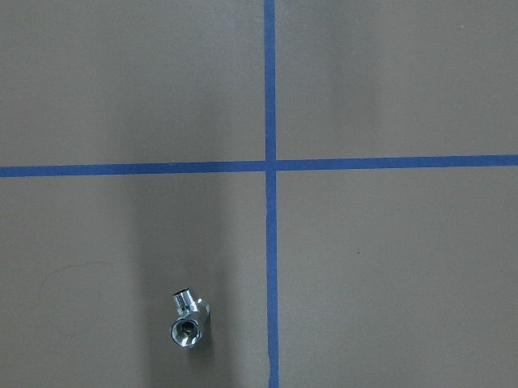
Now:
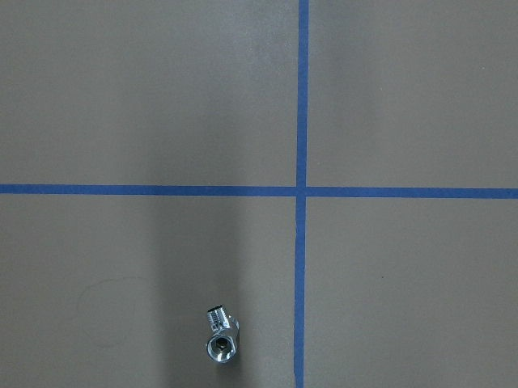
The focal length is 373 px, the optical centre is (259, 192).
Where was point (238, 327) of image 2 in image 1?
[208, 311]
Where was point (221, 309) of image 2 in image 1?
[187, 291]
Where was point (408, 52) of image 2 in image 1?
[382, 13]
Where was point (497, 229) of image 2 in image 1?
[477, 200]
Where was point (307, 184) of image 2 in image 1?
[277, 157]
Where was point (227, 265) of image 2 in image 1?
[195, 246]
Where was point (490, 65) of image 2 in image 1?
[469, 24]
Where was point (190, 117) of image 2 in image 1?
[150, 89]
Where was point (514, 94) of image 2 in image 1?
[495, 55]
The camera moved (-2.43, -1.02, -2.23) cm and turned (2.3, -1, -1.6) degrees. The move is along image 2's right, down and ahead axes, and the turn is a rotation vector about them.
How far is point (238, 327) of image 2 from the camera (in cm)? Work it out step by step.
Match in image 1: (208, 311)
Lens distortion: small
With the camera's turn undone = (208, 311) rotated by (-2.3, 1, 1.6) degrees = (210, 326)
Shift in x = 210 - 238 = -28 px
Pixels from centre = 210 - 259 = -49 px
Depth = (focal length * move right - pixels from centre * move ahead) / shift = (373 * (-2.43) - (-49) * (-2.23)) / (-28) = (-906.39 - 109.27) / (-28) = -1015.66 / (-28) = 36.3 cm
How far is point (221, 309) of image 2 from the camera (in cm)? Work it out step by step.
Match in image 1: (187, 291)
Lens distortion: small
With the camera's turn undone = (187, 291) rotated by (-2.3, 1, 1.6) degrees = (190, 305)
Shift in x = 190 - 221 = -31 px
Pixels from centre = 190 - 259 = -69 px
Depth = (focal length * move right - pixels from centre * move ahead) / shift = (373 * (-2.43) - (-69) * (-2.23)) / (-31) = (-906.39 - 153.87) / (-31) = -1060.26 / (-31) = 34.2 cm
